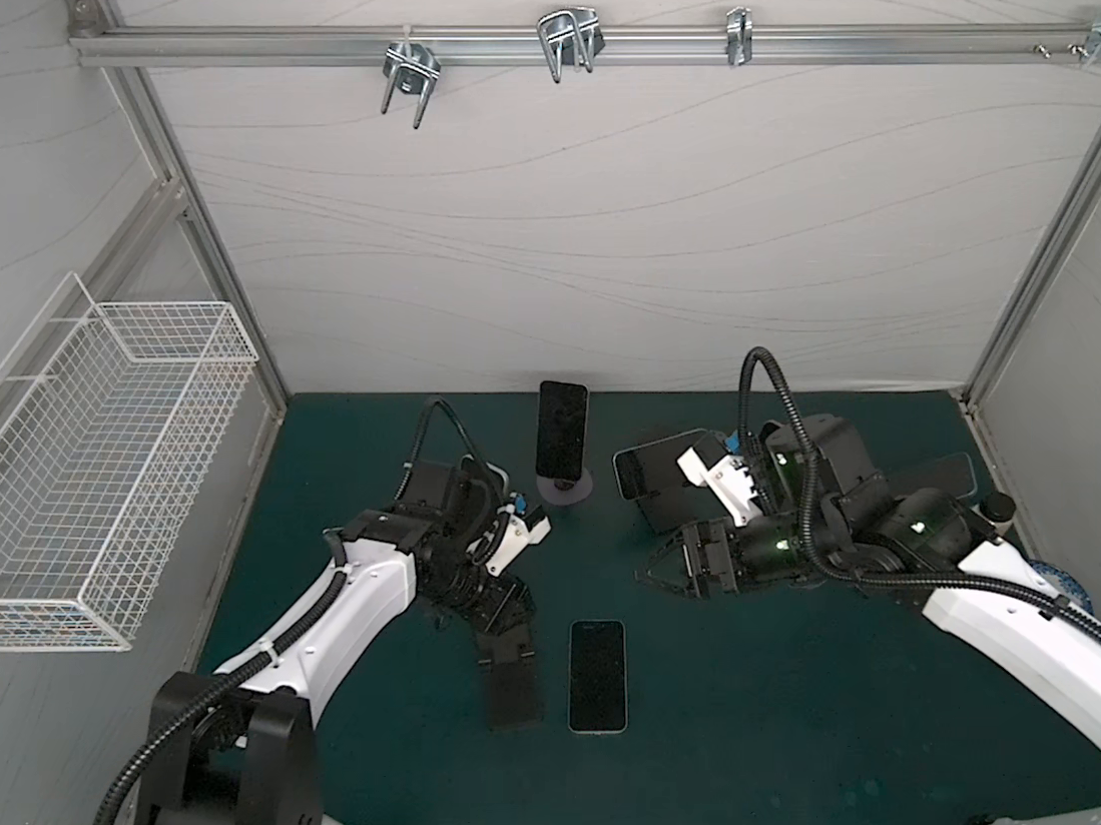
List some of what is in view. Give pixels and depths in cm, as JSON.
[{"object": "front phone black landscape", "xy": [599, 653], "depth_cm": 93.7}, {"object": "far right landscape phone", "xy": [953, 477], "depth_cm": 93.9}, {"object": "back upright black phone", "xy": [560, 448], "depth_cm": 106.7}]
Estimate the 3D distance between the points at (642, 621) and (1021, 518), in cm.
64.7
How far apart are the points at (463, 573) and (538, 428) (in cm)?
34.8
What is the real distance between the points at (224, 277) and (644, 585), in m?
0.793
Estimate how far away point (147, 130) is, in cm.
88.8
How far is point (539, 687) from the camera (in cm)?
92.2
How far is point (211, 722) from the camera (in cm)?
47.3
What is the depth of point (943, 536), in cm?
52.2
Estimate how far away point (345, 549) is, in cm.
60.4
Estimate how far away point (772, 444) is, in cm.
59.1
